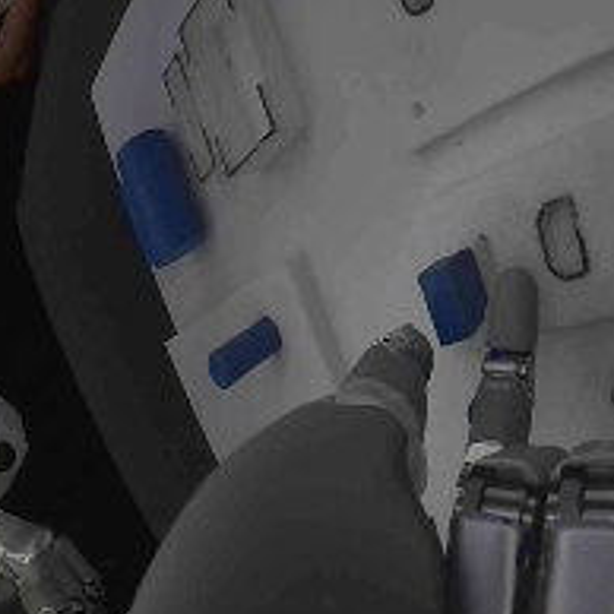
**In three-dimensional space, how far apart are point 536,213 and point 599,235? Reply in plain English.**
Straight line: 2.0 centimetres.

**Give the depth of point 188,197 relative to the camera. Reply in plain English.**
It's roughly 22.3 centimetres from the lens.

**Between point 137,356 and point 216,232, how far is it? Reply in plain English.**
My estimate is 13.8 centimetres.

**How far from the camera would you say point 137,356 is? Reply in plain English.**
31.9 centimetres or so.

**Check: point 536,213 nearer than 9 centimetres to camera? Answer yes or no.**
no

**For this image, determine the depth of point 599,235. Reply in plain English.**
10.8 centimetres from the camera.

